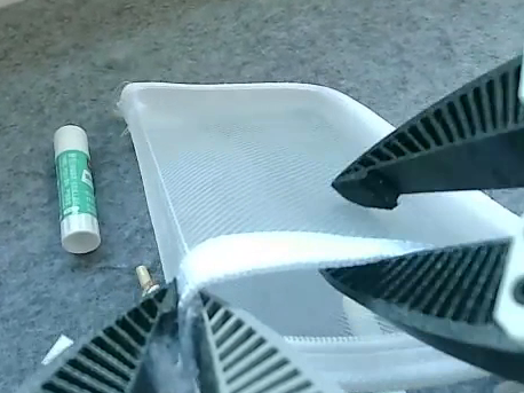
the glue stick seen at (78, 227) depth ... 26.3 cm.
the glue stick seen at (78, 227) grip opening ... 1.8 cm.
